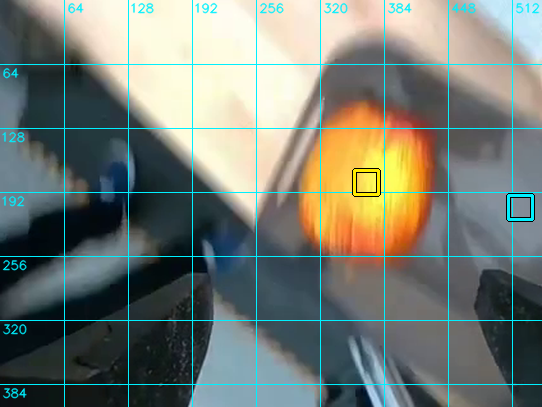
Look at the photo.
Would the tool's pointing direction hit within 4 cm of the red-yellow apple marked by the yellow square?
Yes
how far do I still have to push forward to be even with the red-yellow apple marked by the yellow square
11.1 cm
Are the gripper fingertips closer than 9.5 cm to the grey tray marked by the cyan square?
No
